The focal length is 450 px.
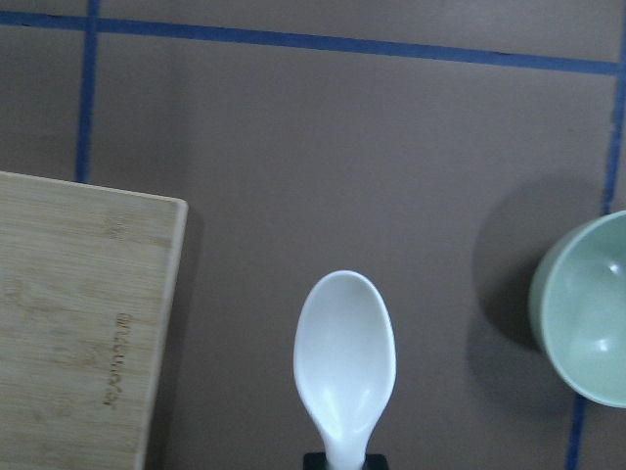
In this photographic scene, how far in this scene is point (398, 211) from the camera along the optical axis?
1.129ft

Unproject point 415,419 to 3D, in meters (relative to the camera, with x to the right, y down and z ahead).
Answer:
(0.079, 0.141, 0.353)

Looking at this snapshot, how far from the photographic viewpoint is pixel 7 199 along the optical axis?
1.028ft

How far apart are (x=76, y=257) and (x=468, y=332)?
29.3cm

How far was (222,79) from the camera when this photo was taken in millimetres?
332

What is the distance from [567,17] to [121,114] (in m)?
0.34

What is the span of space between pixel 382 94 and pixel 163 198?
0.579 ft

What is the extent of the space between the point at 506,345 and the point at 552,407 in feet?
0.21

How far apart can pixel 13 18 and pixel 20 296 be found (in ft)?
0.65

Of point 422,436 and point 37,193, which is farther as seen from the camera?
point 422,436

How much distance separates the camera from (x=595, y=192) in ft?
1.15

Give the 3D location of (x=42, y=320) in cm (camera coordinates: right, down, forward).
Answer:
(-19.0, 5.8, 31.8)

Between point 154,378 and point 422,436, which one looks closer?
point 154,378

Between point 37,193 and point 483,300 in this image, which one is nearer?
point 37,193

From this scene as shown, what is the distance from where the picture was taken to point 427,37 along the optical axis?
338 millimetres

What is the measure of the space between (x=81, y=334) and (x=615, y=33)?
0.45 meters

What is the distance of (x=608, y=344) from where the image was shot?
34.8 centimetres

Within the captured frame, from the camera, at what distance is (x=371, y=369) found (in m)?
0.17

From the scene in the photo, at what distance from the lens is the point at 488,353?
1.159 feet

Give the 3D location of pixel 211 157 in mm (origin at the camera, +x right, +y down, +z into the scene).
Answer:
(-75, -59, 335)

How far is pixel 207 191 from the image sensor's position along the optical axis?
33.6 cm
